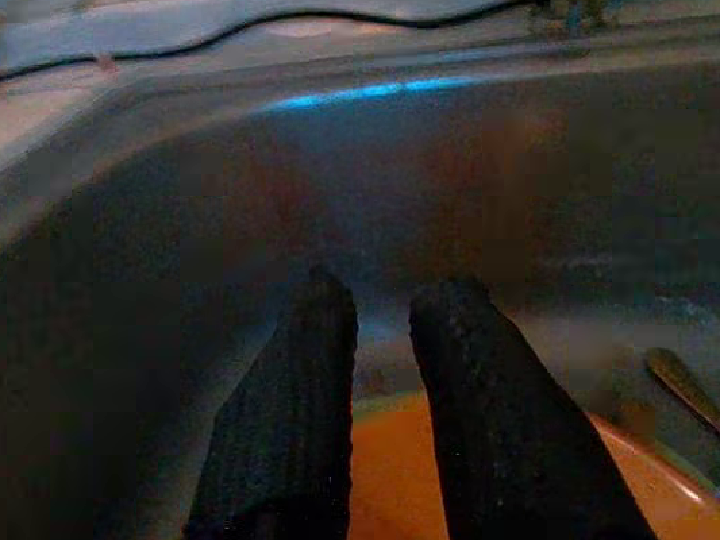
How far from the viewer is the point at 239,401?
0.226ft

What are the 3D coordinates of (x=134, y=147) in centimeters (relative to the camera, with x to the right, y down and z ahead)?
(-11.1, -6.0, 26.3)

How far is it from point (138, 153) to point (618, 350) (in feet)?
0.970

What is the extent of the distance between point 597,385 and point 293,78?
0.251m

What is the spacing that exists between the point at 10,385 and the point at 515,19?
30.4cm

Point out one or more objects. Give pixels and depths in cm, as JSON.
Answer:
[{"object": "fork", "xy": [697, 402], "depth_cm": 30.6}]

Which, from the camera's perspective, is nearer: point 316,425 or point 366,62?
point 316,425

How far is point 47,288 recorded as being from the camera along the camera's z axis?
221 mm

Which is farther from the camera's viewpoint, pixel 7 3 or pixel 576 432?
pixel 7 3

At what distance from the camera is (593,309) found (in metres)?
0.337

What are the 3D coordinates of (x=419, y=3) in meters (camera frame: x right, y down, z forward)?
(0.035, -0.158, 0.316)

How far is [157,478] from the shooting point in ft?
0.886

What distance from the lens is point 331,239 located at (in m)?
0.321

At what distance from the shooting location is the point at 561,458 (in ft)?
0.200

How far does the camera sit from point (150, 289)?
0.270 meters

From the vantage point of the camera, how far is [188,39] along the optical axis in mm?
353

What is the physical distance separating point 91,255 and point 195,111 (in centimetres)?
9.5

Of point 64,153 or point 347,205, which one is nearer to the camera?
point 64,153
